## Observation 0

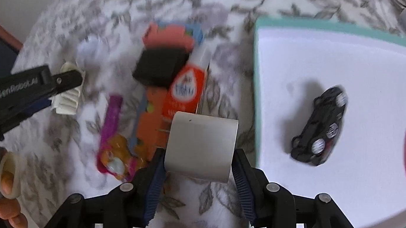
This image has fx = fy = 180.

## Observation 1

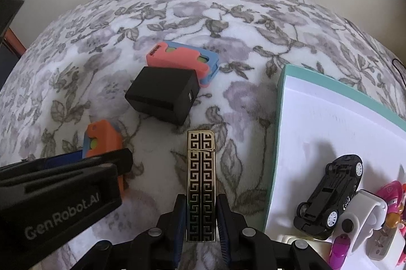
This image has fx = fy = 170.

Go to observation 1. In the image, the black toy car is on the right.
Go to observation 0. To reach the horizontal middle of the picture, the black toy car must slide left.
